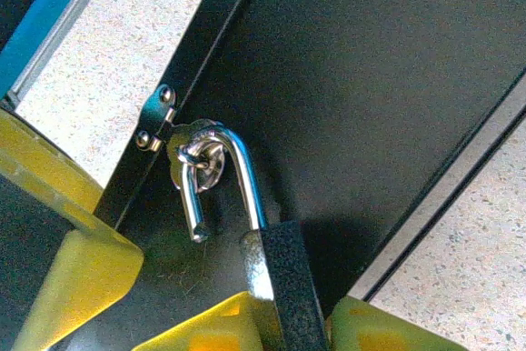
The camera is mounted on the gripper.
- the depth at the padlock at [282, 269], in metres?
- 0.070 m.
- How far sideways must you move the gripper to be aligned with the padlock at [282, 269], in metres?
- 0.003 m to the left.
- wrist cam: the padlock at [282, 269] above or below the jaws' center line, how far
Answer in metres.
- 0.026 m up.
